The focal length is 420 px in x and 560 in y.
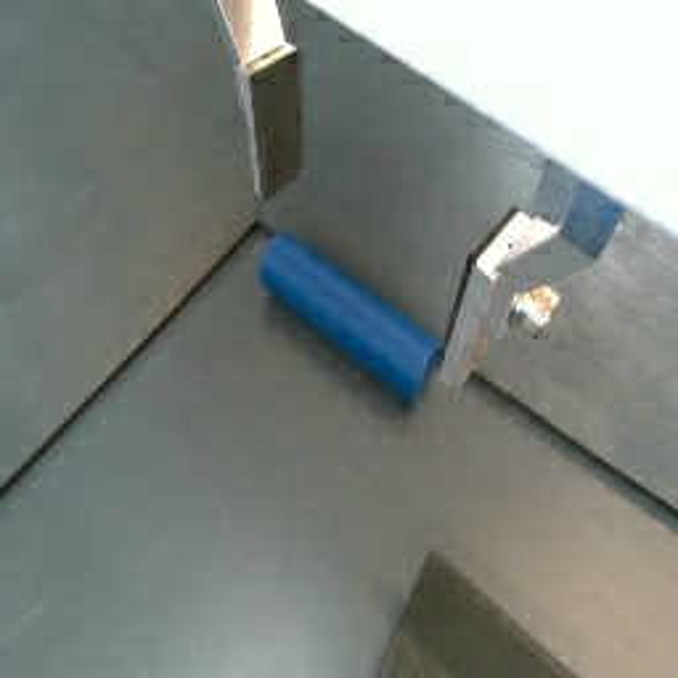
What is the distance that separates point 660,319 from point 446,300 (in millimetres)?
137

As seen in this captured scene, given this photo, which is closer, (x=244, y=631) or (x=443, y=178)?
(x=244, y=631)

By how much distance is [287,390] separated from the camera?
12.62 inches

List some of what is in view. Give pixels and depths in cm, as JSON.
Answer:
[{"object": "fixture", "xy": [517, 626], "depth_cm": 21.1}, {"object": "smooth blue cylinder", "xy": [345, 319], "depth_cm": 30.7}]

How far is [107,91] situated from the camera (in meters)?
0.319

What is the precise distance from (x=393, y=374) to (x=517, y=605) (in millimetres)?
131

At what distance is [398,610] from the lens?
0.814ft

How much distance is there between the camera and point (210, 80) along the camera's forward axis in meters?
0.370

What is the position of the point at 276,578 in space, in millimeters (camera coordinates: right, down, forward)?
(-34, 111, 257)

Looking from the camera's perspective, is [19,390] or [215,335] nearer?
[19,390]

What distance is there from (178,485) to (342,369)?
136 millimetres

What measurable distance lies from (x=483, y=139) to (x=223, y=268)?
0.766 feet

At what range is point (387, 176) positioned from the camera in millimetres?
343

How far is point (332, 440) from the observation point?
30.1cm

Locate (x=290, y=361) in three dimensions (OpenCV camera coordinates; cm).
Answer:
(-3.3, 1.2, 33.4)

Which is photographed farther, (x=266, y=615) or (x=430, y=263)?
(x=430, y=263)

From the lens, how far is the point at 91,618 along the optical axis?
247mm

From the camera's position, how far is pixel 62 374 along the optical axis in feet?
0.984
